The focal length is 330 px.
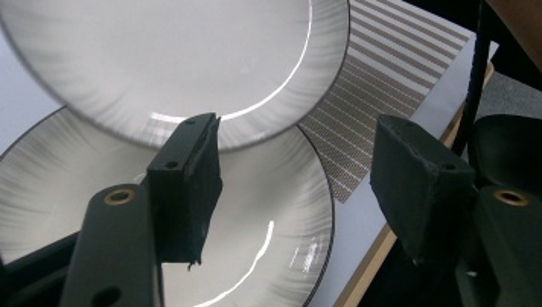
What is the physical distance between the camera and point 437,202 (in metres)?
0.076

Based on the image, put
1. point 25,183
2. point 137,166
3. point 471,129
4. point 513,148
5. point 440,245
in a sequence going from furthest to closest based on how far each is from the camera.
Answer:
point 471,129 → point 513,148 → point 137,166 → point 25,183 → point 440,245

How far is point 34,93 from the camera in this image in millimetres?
259

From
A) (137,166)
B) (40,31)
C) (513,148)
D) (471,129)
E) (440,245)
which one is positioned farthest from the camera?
(471,129)

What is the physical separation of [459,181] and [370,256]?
0.494ft

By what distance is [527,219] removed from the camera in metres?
0.063

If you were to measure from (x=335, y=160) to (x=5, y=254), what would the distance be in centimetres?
20.2

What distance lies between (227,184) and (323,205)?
6.6cm

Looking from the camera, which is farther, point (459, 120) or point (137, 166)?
point (459, 120)

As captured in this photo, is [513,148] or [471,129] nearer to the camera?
[513,148]

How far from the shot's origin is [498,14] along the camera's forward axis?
0.232 meters

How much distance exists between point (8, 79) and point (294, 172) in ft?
0.804

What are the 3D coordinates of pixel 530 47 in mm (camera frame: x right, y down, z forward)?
(186, -76, 230)

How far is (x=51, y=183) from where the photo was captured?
19.1 cm

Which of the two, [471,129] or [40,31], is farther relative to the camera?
[471,129]

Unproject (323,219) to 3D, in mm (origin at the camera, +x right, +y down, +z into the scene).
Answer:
(29, 36, 181)

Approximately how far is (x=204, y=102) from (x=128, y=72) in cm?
4.4

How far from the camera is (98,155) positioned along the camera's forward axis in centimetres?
21.1

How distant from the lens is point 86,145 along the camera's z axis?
0.686 ft

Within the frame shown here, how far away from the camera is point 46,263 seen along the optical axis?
0.068 metres

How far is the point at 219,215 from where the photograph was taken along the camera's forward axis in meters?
0.203

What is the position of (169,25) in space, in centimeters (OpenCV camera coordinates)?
(-6.0, -7.6, 19.3)

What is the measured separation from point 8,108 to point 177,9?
160mm
